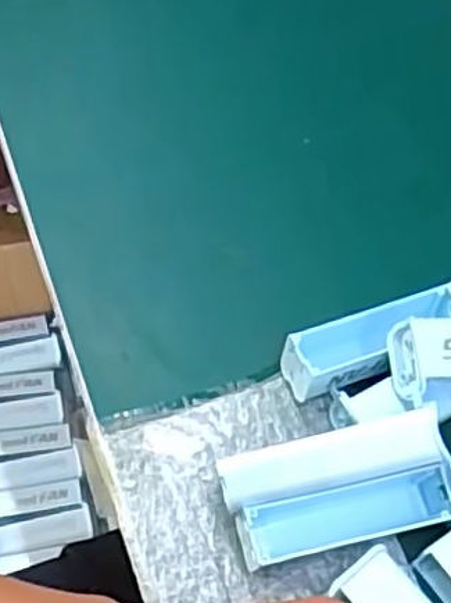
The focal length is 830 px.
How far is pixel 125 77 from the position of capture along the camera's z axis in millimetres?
785

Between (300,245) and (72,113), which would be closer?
(72,113)

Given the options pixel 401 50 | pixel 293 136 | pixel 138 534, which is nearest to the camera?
pixel 138 534

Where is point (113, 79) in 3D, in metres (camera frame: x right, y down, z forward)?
(-0.106, -0.208, 0.787)

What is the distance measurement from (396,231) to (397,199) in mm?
37

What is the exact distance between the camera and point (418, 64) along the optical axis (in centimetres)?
75.0

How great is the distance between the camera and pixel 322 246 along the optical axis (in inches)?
35.55

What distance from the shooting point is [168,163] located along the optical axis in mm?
857

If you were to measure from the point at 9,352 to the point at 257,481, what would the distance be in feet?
2.01

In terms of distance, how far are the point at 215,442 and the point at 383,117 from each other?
1.597 feet

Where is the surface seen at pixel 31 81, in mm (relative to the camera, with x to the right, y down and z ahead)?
(-181, -204, 775)

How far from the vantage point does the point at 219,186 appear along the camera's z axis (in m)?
0.88

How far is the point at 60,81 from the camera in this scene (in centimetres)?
78.1

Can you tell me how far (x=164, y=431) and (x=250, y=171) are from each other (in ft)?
1.64

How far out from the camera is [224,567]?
377mm

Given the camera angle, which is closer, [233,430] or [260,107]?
[233,430]

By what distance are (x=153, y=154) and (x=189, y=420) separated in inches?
19.05

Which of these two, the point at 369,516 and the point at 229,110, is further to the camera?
the point at 229,110

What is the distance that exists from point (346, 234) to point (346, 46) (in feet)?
0.69

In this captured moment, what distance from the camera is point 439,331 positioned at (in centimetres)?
39.3

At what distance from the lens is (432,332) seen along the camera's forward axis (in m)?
0.39

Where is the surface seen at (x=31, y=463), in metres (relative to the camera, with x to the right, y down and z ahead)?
(-0.203, 0.169, 0.854)

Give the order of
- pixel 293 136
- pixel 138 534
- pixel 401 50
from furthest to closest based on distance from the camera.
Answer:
pixel 293 136 → pixel 401 50 → pixel 138 534
